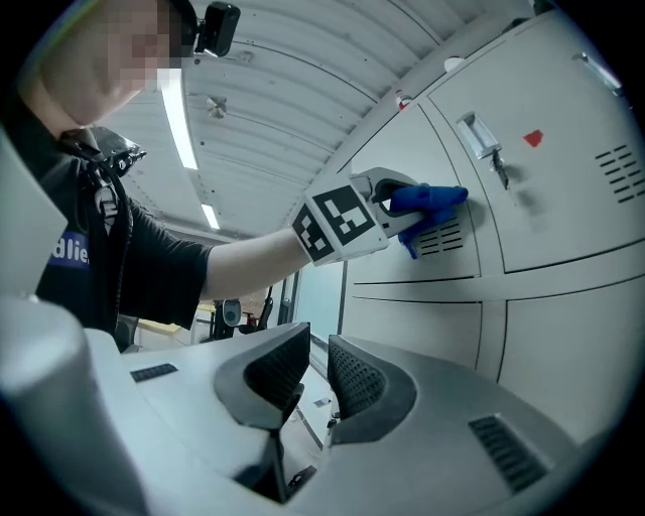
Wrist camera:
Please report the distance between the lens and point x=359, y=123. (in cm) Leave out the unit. 117.5
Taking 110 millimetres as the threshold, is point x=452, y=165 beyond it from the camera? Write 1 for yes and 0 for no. 1
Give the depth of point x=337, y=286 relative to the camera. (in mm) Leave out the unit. 1883
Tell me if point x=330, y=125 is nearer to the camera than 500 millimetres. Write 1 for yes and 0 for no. 0
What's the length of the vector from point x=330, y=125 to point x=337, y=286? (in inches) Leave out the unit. 70.7
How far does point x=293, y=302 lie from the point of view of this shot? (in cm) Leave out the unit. 311.7
